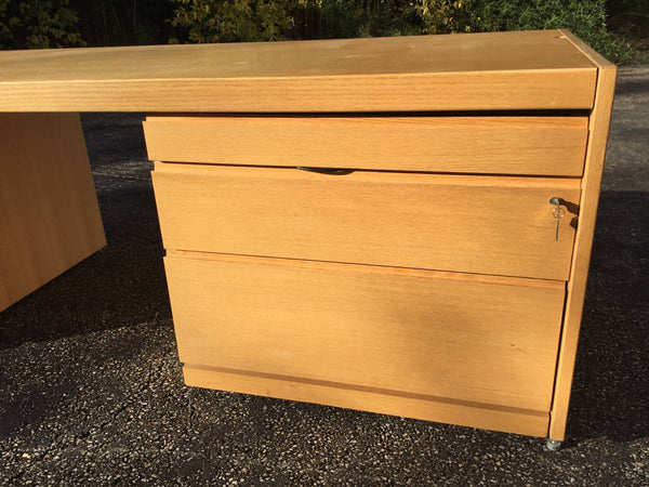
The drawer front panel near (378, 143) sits 1.43 m from the camera.
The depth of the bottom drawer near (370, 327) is 1.57 m.
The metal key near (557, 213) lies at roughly 1.40 m from the camera.
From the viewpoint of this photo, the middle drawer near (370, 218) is 1.49 m away.
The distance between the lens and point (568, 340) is 1.48 m.
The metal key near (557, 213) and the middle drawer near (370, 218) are 0.29 m apart.
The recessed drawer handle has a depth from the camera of 1.49 m.
